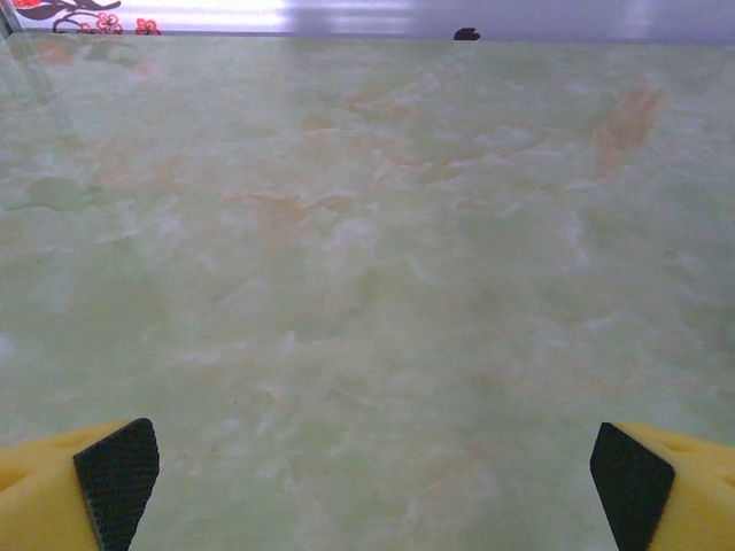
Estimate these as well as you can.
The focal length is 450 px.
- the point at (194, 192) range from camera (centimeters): 24.8
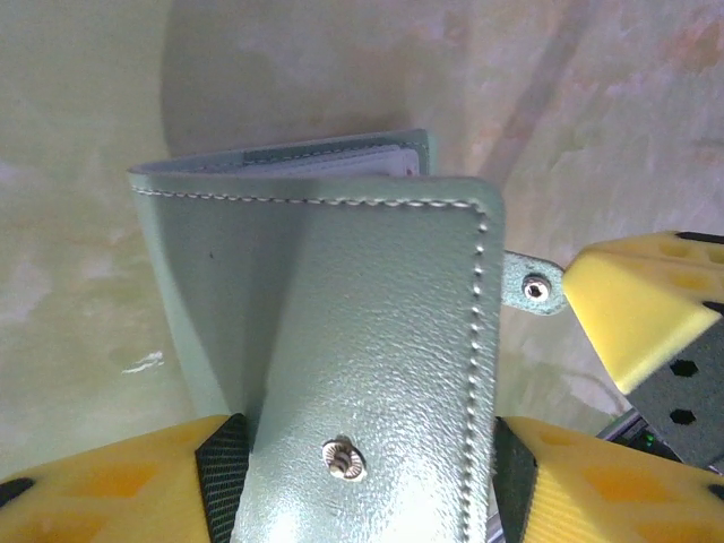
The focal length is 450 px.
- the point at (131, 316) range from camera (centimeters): 10.2
